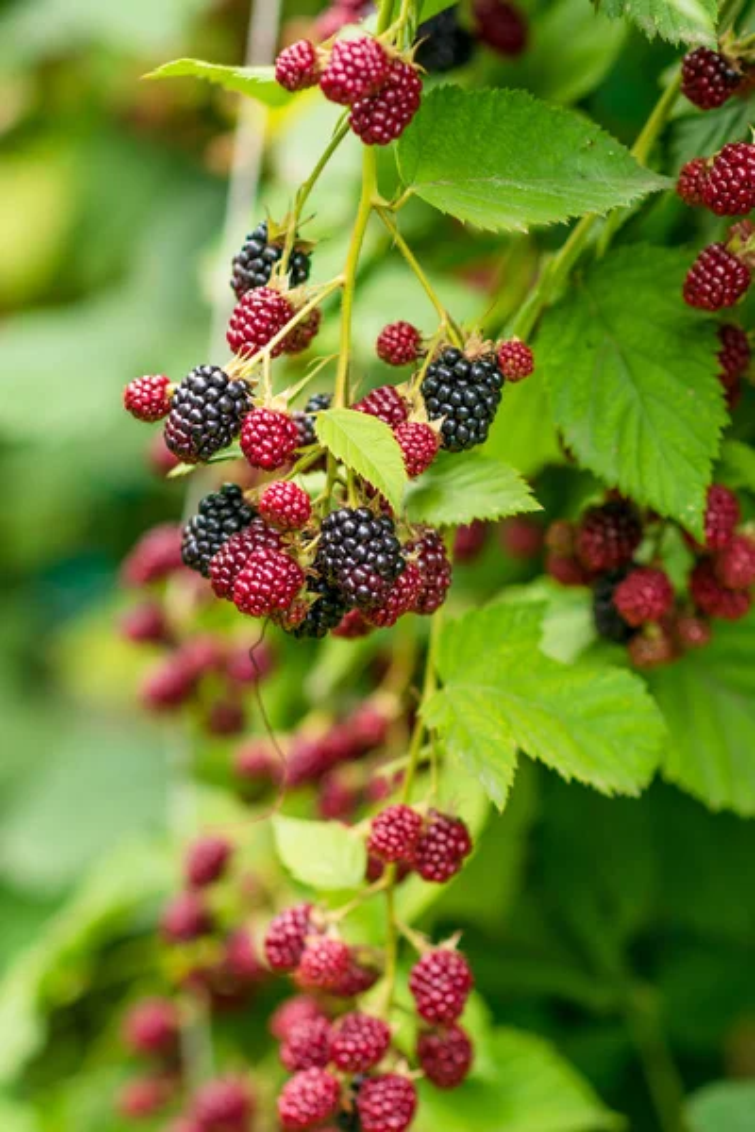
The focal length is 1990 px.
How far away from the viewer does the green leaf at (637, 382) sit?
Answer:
about 53.1 centimeters
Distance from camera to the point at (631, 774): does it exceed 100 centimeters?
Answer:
no
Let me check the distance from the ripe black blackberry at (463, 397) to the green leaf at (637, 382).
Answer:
about 7.6 centimeters
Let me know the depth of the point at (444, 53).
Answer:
about 64.0 centimeters
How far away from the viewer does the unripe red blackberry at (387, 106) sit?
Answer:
about 45.7 centimeters
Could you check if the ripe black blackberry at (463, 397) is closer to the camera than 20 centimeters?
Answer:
no
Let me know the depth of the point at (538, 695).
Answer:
about 52.5 centimeters
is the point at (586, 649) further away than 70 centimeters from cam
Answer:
no
